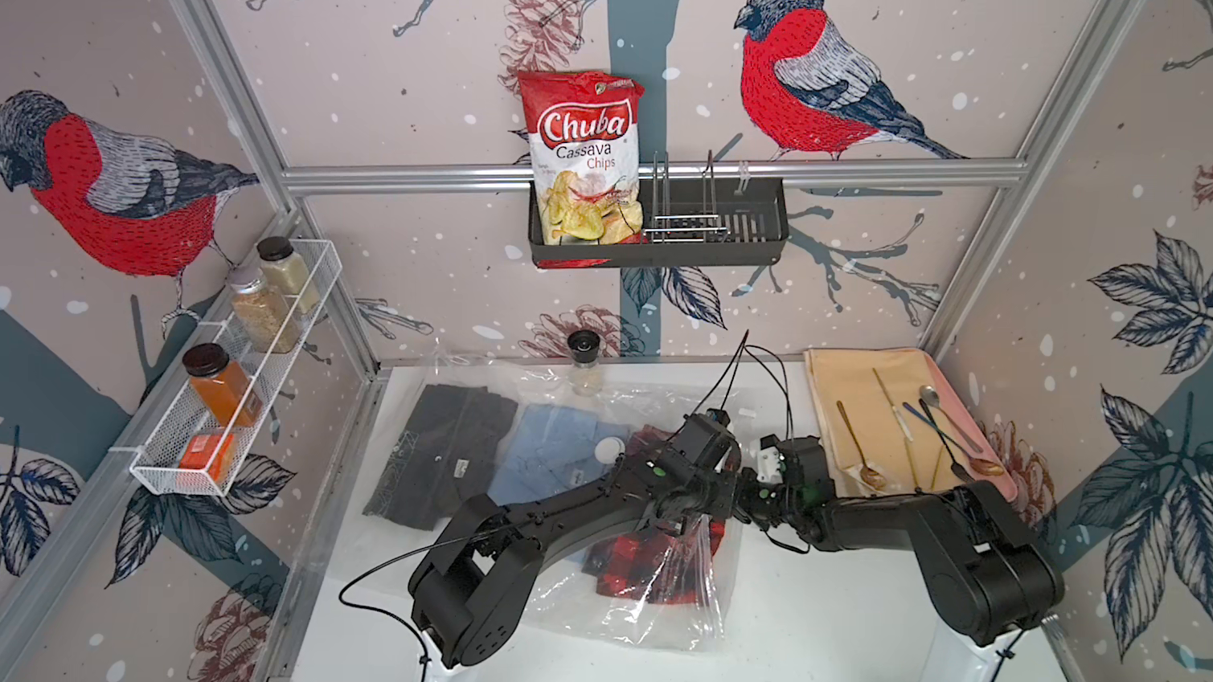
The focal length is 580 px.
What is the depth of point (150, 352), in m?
0.72
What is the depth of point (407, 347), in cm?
126.2
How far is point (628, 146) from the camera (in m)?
0.84
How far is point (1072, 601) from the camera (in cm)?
90.6
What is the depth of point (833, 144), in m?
0.96
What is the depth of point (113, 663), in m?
0.66
